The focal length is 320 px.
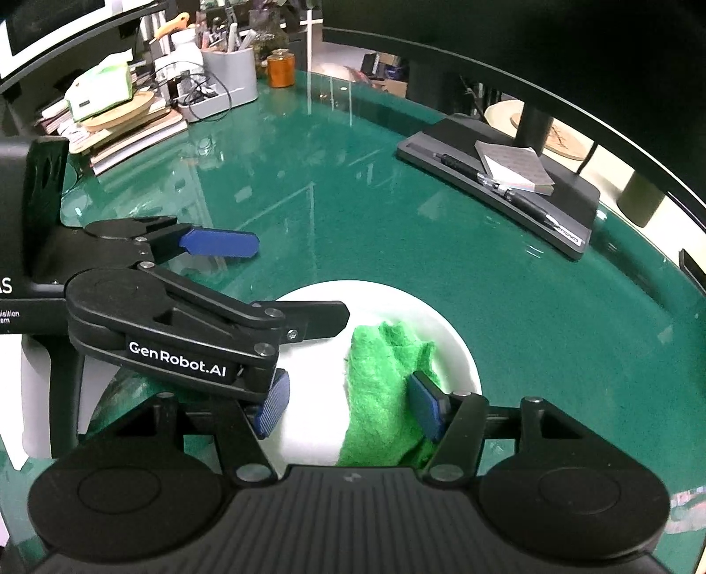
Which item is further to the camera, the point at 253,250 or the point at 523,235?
the point at 523,235

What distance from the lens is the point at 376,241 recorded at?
0.257 meters

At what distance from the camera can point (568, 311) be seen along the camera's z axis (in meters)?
0.226

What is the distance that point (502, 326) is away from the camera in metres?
0.216

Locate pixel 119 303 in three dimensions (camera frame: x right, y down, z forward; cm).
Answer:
(-7.7, 0.1, 9.1)

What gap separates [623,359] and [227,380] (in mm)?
287

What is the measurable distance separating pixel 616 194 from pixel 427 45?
1.494 ft

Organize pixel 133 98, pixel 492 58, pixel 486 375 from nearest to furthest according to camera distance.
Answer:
1. pixel 486 375
2. pixel 492 58
3. pixel 133 98

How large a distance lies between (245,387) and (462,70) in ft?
1.070

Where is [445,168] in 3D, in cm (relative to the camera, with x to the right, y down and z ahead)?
(9.7, -13.4, 30.6)

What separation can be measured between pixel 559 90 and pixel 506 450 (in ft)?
0.940

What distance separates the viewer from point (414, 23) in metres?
0.241

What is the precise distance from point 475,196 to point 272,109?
1.025 ft

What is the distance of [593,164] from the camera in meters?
0.498

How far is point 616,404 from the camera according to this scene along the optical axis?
0.585 ft

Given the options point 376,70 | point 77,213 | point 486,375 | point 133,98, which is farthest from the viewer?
point 376,70

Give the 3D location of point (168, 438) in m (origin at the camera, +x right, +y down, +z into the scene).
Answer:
(-0.042, 0.032, 0.063)

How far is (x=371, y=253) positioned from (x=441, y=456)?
199mm

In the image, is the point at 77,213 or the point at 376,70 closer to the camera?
the point at 77,213

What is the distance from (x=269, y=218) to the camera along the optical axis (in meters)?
0.268

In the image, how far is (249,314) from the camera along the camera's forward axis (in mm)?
117

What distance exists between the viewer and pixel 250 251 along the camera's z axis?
23.2 centimetres

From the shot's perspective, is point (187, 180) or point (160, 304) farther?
point (187, 180)
